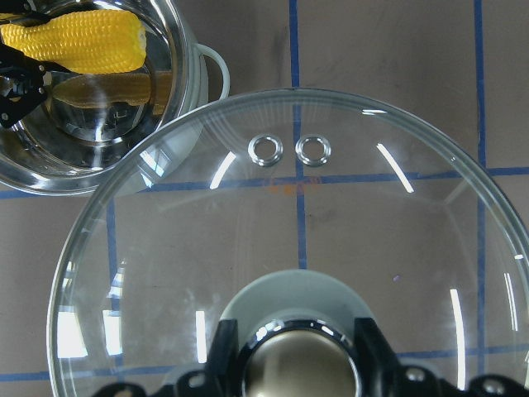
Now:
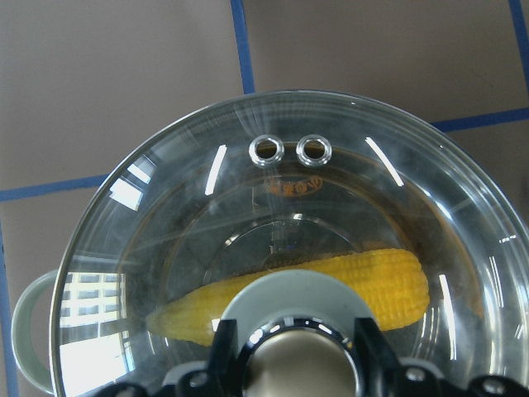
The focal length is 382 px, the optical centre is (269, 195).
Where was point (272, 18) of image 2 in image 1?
out of view
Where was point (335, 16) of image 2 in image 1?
out of view
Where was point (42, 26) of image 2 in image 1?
out of view
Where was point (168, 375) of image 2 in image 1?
on the gripper
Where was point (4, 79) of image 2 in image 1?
out of view
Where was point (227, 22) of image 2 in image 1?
out of view
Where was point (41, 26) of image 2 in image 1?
out of view
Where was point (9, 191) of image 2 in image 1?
out of view
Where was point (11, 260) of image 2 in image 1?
out of view
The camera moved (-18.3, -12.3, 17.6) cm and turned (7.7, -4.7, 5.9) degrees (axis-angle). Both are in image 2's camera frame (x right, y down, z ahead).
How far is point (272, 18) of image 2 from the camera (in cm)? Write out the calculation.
In image 1: out of view, so can't triangulate
Estimated depth ≈ 33.9 cm
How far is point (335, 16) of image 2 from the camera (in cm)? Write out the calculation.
In image 1: out of view, so can't triangulate
Estimated depth ≈ 33.6 cm
